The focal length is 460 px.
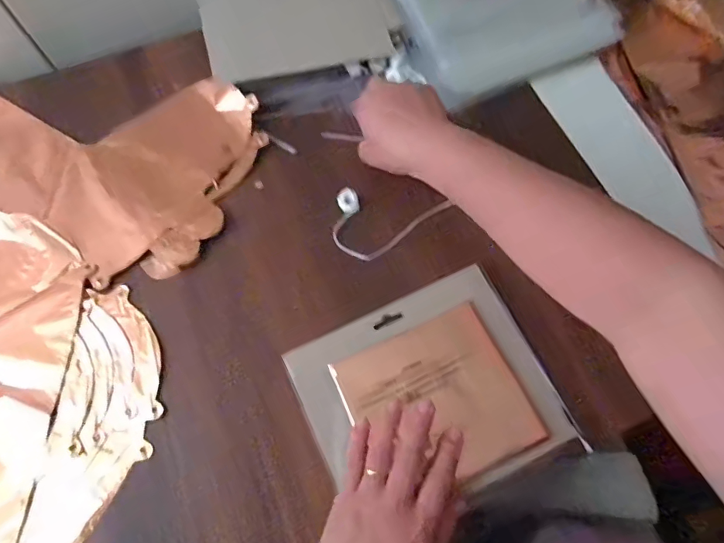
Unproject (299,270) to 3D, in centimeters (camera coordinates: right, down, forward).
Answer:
(-5.8, -0.1, 43.5)

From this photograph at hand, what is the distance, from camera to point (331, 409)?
1.253 feet

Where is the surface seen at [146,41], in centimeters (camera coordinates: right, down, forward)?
(-23.6, -25.3, 50.7)

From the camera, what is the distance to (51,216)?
1.440 feet

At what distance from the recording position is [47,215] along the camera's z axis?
1.441 ft

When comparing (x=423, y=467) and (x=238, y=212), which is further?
(x=238, y=212)

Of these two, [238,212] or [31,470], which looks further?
[238,212]

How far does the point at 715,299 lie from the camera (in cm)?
27.1

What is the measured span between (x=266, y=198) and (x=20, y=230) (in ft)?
0.748

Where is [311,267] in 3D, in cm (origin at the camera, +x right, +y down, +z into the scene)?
(-4.8, -0.4, 43.6)

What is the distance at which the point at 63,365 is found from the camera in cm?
38.9

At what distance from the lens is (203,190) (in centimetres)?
45.1

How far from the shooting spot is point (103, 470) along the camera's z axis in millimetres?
358

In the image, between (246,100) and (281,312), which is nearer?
(281,312)

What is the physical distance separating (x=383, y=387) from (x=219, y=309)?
0.162 m

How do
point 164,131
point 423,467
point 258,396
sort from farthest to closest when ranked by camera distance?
point 164,131
point 258,396
point 423,467

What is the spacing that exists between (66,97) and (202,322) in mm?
304

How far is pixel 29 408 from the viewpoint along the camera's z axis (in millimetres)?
372

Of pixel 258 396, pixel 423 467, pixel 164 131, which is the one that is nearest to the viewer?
pixel 423 467

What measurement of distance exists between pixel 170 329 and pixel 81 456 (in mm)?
116

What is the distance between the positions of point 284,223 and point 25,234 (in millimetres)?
239

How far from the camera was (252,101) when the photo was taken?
47.7 cm

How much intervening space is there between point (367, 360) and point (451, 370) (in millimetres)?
73
